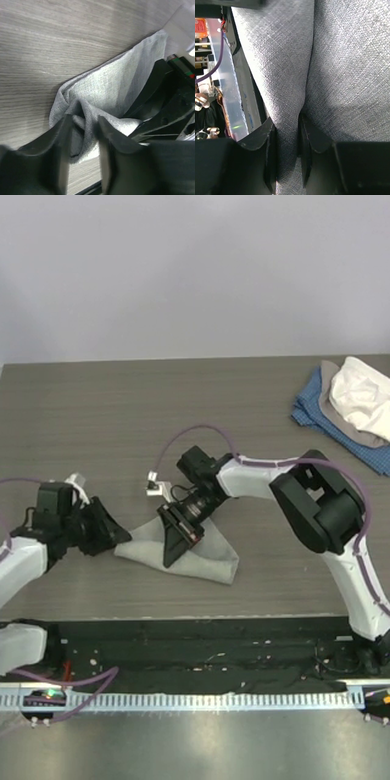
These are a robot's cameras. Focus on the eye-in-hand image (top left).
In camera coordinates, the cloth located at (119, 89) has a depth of 221 mm.
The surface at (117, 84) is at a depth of 214 mm.
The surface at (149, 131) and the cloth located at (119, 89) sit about 66 mm from each other.
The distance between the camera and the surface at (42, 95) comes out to 144 mm.
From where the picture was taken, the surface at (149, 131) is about 192 mm away.
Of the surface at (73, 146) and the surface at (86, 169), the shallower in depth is the surface at (73, 146).
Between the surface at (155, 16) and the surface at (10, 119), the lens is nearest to the surface at (10, 119).
